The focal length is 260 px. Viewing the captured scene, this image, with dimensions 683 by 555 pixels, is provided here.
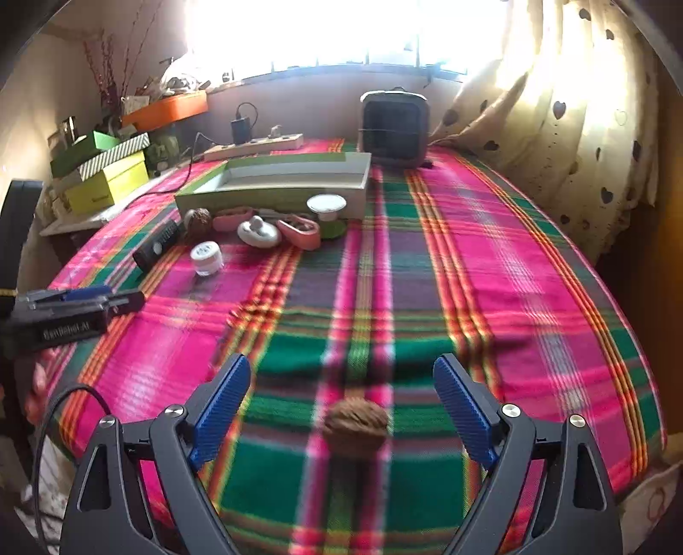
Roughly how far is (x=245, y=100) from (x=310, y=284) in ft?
2.46

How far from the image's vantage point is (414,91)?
0.54 metres

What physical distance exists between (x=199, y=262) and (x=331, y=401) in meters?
0.16

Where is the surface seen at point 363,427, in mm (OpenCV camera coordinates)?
(10, 57, 96)

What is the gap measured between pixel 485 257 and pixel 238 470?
24.7 centimetres

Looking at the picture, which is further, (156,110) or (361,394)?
(156,110)

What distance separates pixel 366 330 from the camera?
16.2 centimetres

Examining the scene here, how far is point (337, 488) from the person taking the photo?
0.09 meters

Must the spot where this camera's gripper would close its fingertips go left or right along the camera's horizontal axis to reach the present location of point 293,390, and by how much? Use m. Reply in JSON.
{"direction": "left", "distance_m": 0.025}

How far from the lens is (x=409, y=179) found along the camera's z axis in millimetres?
363

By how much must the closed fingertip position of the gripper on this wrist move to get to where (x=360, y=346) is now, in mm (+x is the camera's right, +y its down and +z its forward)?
(12, -1, 23)

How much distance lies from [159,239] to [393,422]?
27.4 centimetres

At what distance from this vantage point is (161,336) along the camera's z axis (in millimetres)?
159

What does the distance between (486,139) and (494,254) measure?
0.49 meters

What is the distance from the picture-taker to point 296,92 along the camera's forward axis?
592 mm

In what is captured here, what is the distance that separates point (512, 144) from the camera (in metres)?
0.50

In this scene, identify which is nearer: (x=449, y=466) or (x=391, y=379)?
(x=449, y=466)

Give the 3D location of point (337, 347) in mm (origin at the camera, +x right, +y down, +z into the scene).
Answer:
(-1, 36, 153)

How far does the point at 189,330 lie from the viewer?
0.16 meters

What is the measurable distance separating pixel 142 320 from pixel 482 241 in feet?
1.05

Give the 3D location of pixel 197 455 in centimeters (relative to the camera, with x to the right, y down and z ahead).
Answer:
(-4.1, 4.9, 5.6)

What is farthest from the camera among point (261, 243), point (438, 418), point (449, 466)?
point (261, 243)

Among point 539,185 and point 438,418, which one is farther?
point 539,185

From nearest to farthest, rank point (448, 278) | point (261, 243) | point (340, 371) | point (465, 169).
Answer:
point (340, 371) → point (448, 278) → point (261, 243) → point (465, 169)

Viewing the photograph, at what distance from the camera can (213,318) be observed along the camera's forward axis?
172mm

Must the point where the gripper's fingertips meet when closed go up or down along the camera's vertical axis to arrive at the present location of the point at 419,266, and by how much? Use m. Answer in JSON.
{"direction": "up", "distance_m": 0.053}

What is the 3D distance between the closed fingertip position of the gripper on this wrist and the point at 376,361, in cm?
2.5
